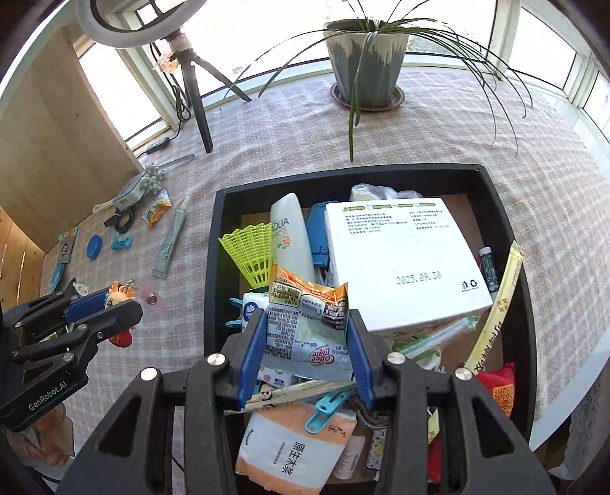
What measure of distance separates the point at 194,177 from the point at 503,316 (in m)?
0.440

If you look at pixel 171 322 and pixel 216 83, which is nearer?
pixel 171 322

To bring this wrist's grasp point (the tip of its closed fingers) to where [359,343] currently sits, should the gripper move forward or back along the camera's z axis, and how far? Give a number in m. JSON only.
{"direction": "back", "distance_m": 0.038}

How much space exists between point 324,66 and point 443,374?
0.554 metres

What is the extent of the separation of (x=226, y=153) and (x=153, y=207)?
14.8 centimetres

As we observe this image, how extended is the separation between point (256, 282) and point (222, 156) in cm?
23.7

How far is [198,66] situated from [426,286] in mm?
469

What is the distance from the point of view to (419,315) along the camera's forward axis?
0.140 meters

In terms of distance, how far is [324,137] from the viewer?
32.0 cm

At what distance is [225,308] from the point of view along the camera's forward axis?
217mm

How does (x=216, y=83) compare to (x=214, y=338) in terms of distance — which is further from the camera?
(x=216, y=83)

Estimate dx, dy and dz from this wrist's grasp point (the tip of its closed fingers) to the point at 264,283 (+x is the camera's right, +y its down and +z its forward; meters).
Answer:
(-0.041, -0.008, 0.096)

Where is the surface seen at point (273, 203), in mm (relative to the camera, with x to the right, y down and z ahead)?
(-34, -54, 246)

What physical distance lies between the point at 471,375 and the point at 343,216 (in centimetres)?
15.8

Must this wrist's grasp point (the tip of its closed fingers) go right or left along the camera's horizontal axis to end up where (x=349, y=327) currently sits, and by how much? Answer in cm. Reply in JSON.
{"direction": "right", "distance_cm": 2.0}

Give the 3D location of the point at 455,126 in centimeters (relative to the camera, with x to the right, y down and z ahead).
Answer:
(25.5, -21.9, 29.8)

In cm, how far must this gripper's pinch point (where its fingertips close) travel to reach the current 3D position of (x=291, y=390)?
7.7

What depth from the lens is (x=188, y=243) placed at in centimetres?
29.0

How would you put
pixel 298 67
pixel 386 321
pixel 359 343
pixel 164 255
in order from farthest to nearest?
pixel 298 67, pixel 164 255, pixel 386 321, pixel 359 343

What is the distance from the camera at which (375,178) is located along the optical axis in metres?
0.233

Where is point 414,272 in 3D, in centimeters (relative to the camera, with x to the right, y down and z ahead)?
(8.0, 1.4, 15.9)

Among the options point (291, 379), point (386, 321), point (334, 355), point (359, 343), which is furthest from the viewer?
point (291, 379)

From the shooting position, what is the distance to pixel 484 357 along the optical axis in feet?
0.456

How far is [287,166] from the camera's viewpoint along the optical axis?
0.308 m

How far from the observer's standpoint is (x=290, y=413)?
0.157m

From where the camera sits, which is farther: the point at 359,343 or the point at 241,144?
the point at 241,144

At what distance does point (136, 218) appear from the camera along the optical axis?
33.3 centimetres
